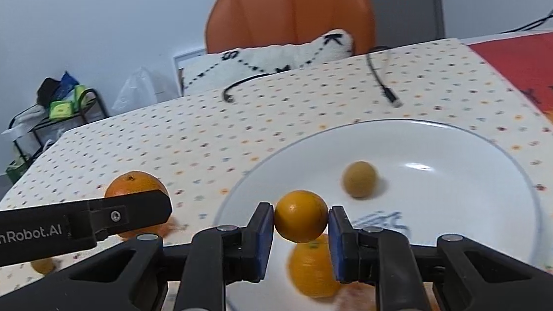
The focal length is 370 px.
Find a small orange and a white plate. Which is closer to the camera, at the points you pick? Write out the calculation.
Small orange: pixel (302, 212), depth ≈ 12.8 cm
White plate: pixel (444, 181), depth ≈ 25.5 cm
Compare the depths: 12.8 < 25.5
Answer: small orange
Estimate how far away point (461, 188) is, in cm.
24.3
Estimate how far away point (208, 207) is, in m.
0.314
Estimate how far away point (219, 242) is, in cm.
8.6
